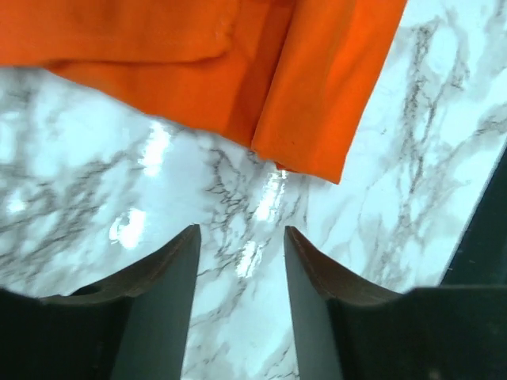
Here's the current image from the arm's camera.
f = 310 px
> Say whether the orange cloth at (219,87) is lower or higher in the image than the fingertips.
higher
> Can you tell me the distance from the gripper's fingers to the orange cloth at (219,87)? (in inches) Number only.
4.1
